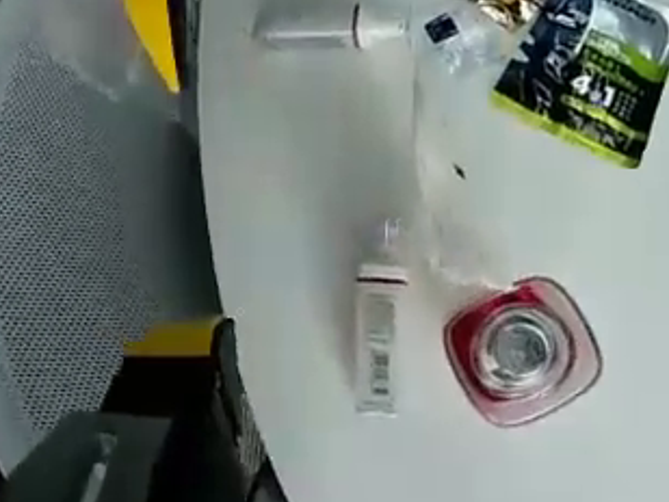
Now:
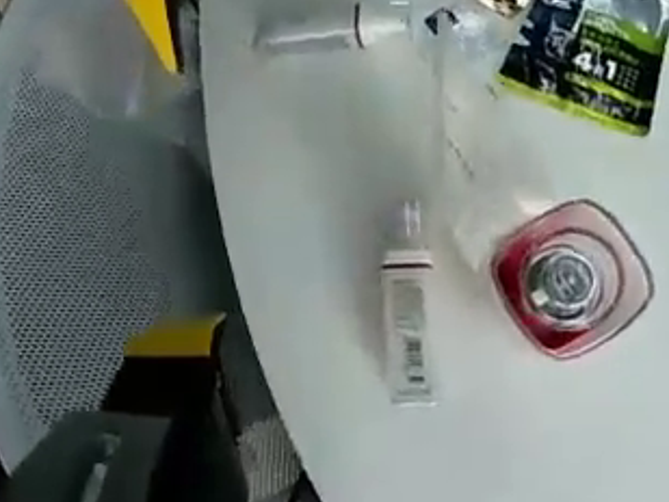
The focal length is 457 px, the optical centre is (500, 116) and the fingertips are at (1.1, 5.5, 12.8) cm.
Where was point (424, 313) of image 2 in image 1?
[394, 329]
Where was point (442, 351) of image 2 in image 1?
[408, 367]
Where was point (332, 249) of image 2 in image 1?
[313, 256]
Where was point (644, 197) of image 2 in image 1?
[626, 231]
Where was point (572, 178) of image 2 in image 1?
[556, 206]
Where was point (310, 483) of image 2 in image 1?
[275, 477]
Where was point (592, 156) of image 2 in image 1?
[577, 189]
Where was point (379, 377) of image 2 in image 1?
[348, 386]
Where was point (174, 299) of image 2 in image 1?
[158, 290]
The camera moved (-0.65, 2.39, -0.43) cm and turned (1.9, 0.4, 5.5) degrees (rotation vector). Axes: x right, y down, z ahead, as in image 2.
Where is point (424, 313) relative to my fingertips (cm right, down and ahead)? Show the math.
In image 1: (394, 329)
Lens distortion: too large to triangulate
Depth: about 22.5 cm
Right of the camera: about -4.1 cm
Down from the camera: about 10.6 cm
From the fingertips = (right, down, depth) - fingertips = (-4.1, 10.6, 22.5) - (1.1, 5.5, 12.8) = (-5.2, 5.1, 9.7) cm
Would the fingertips close on that exact spot? no
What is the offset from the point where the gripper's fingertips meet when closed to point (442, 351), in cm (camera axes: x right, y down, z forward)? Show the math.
In image 1: (408, 367)
Lens distortion: too large to triangulate
Depth: about 24.3 cm
Right of the camera: about -3.4 cm
Down from the camera: about 13.9 cm
From the fingertips = (right, down, depth) - fingertips = (-3.4, 13.9, 24.3) - (1.1, 5.5, 12.8) = (-4.5, 8.4, 11.5) cm
Would the fingertips close on that exact spot? no
